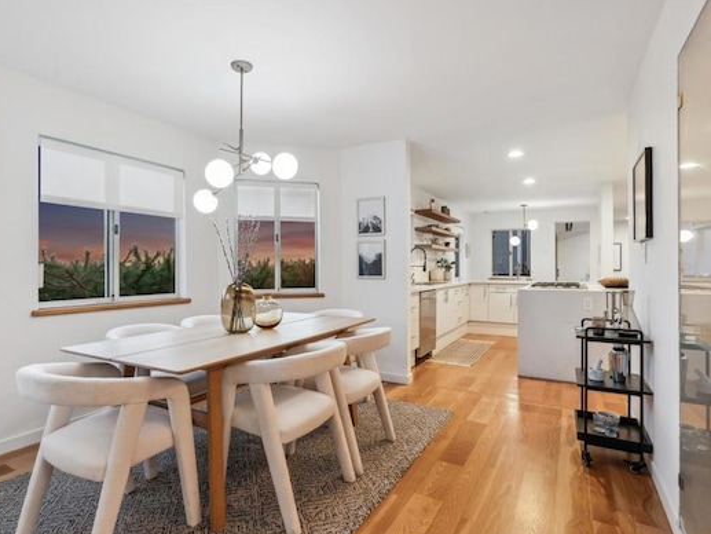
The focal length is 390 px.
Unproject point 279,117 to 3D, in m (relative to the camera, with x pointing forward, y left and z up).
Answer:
(3.51, 0.69, 1.34)

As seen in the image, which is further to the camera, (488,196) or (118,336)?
(488,196)

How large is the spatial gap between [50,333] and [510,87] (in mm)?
3824

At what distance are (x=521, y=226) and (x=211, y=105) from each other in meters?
7.43

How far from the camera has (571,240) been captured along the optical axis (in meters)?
8.89

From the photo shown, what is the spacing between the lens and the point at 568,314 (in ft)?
14.3

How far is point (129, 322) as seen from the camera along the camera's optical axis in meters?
3.28

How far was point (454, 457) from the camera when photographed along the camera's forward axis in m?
2.53

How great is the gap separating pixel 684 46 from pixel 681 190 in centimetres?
57

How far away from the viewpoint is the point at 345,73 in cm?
271

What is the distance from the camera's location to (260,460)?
2421 millimetres

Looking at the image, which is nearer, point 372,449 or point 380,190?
point 372,449

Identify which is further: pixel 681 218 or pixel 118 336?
pixel 118 336

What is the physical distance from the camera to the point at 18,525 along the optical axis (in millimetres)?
1610

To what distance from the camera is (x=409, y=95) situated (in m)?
3.07

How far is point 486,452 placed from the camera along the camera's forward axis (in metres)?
2.61

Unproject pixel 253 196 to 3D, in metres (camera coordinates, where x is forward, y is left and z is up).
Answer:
(4.37, 1.15, 0.79)

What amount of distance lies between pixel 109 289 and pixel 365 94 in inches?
105

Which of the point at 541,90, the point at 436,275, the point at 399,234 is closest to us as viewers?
the point at 541,90

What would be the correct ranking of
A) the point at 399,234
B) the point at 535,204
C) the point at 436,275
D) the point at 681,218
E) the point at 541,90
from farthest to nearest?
the point at 535,204, the point at 436,275, the point at 399,234, the point at 541,90, the point at 681,218

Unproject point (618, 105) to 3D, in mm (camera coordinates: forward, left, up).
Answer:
(3319, -2129, 1315)

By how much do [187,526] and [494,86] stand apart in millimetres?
3293

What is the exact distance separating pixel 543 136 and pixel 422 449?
3256 millimetres
